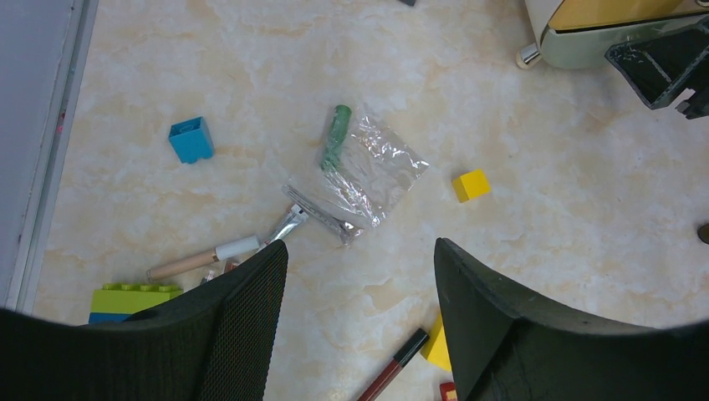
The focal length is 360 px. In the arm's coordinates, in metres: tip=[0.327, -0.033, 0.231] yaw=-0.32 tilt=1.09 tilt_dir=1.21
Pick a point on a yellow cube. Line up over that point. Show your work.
Yellow cube: at (471, 185)
Where the gripper would land: (342, 268)
Gap right in the picture ≈ 0.125 m
Gap up in the picture ≈ 0.079 m
Picture right, in the arm's axes = (cos(yaw), sin(yaw)) = (cos(-0.32), sin(-0.32)) = (0.949, -0.315)
Picture up, in the arm's axes = (-sin(yaw), cos(yaw)) = (0.315, 0.949)
Move = gap right × picture right + gap up × picture up = 0.125 × (0.949, -0.315) + 0.079 × (0.315, 0.949) = (0.144, 0.036) m
New position = tip + move = (0.327, -0.033) + (0.144, 0.036) = (0.471, 0.003) m
Distance to move = √(0.144² + 0.036²) = 0.148 m
Lined up to begin with (within 0.02 m)? 0.148 ≥ 0.02, so no
